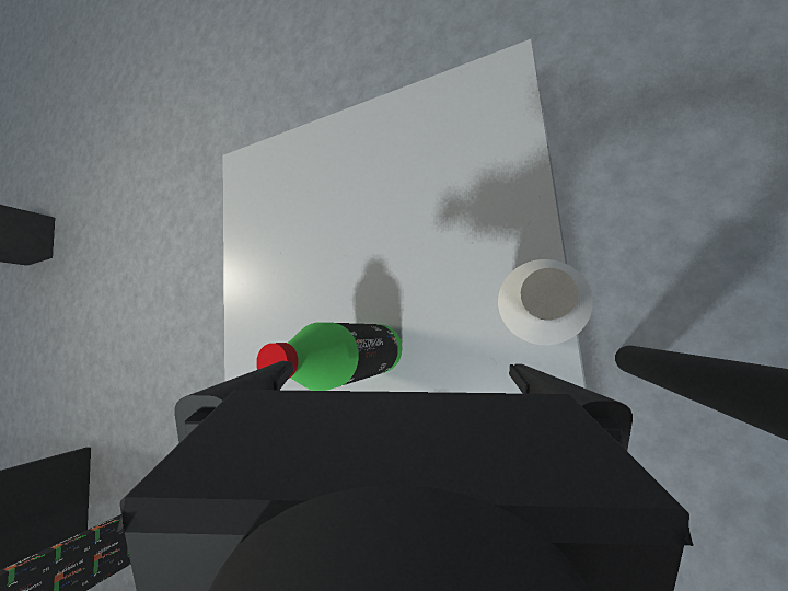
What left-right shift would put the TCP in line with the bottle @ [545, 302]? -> Something like 83 mm right.
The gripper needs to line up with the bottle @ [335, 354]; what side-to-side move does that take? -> 58 mm left, roughly.
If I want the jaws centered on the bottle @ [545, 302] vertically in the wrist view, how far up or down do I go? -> Moving 23 mm up aligns it.
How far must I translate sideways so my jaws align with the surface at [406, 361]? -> It's 8 mm right.
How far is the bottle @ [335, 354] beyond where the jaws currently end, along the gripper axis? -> 124 mm from the fingertips.
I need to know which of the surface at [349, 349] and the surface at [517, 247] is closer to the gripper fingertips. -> Closer one's the surface at [349, 349].
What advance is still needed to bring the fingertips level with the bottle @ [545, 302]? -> Estimated 40 mm.
